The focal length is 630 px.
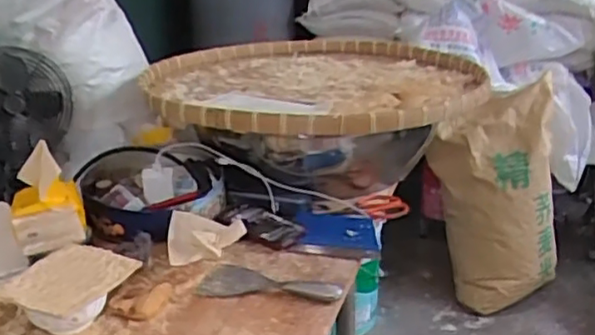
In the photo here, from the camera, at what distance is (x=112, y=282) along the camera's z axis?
34.56 inches

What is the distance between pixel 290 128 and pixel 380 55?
1.764ft

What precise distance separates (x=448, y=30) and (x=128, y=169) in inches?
34.58

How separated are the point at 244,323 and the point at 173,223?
0.28 m

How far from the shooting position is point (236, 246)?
1084 mm

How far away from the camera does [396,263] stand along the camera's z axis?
206.0cm

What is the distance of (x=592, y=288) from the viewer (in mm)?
1877

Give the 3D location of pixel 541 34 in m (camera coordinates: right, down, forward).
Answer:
(0.668, -0.364, 1.741)

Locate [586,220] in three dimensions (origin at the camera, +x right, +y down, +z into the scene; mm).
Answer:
(996, 182, 2191)

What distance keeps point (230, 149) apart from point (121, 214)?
0.26 m

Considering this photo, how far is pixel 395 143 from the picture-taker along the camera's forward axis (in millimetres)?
1238

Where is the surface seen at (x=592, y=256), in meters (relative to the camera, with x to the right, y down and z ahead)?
(0.944, 0.283, 2.029)

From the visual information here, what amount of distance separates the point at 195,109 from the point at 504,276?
3.519ft

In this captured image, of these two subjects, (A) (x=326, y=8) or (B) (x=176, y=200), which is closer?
(B) (x=176, y=200)

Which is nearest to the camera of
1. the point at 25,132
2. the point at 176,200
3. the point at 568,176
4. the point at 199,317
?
the point at 199,317

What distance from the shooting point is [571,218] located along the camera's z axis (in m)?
2.19

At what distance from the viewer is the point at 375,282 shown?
174.1 centimetres

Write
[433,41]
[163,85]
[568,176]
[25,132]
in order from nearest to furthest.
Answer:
[25,132], [163,85], [433,41], [568,176]

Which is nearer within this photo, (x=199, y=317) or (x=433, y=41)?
(x=199, y=317)

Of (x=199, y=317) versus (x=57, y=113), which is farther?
(x=57, y=113)

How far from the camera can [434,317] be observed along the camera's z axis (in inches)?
70.15

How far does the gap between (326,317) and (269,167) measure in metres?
0.41

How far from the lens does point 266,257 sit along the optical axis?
105.5 cm
